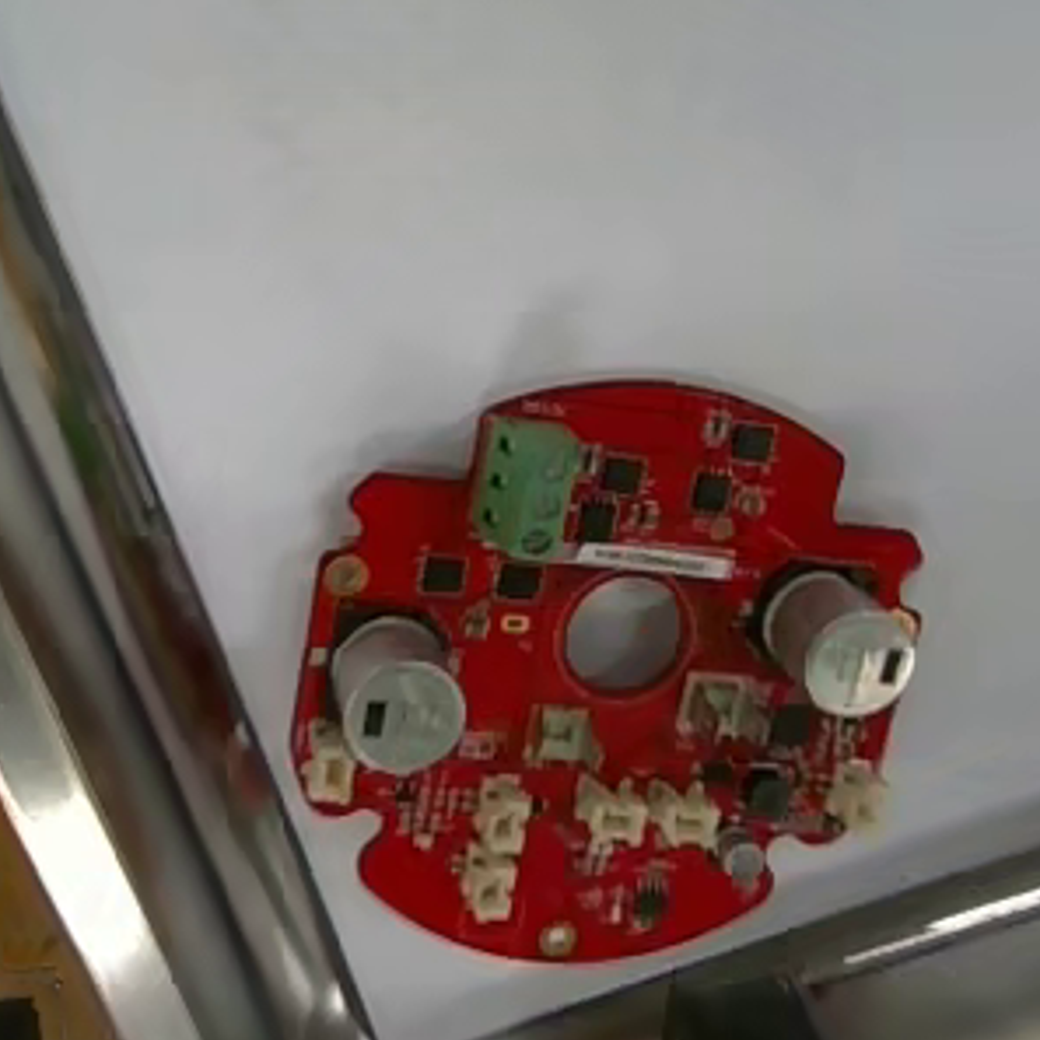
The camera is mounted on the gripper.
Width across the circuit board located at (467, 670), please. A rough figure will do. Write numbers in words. Ninety millimetres.
